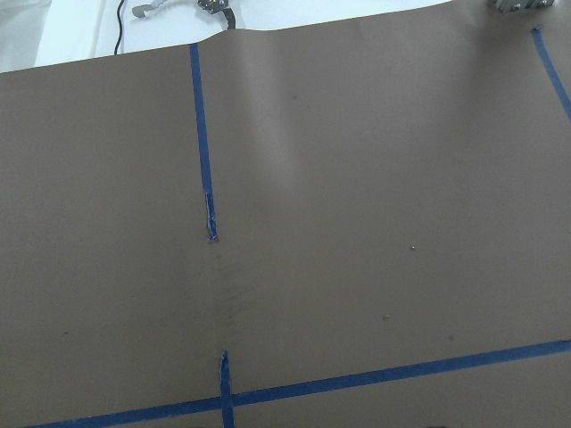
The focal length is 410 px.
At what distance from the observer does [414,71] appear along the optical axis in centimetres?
47.3

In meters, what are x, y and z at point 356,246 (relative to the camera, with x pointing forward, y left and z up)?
(0.405, -0.069, -0.029)

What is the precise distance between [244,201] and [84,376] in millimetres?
219

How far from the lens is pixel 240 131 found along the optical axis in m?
0.458

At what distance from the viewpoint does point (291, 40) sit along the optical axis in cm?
49.7

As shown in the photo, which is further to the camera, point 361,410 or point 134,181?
point 134,181

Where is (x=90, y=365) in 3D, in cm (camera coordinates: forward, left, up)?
(37.7, 17.8, -13.6)

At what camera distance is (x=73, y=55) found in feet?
2.039

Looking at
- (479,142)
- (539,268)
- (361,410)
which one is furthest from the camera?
(479,142)

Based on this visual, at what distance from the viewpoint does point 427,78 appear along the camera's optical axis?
0.469 metres

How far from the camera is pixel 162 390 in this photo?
367 mm

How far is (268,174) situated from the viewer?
1.436 feet

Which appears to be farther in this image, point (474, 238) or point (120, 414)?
point (474, 238)

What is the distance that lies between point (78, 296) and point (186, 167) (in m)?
0.167

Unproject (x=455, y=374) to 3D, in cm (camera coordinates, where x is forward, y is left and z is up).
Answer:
(36.0, -14.7, -13.7)

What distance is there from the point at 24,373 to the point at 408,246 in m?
0.376

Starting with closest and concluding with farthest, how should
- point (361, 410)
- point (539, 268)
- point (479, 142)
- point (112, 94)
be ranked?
1. point (361, 410)
2. point (539, 268)
3. point (479, 142)
4. point (112, 94)

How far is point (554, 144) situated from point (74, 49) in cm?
65.6

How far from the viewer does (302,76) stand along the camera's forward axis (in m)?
0.479

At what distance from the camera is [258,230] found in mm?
416

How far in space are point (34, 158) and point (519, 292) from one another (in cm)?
51.7

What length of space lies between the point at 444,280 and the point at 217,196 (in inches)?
9.38

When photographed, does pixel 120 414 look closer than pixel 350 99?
Yes
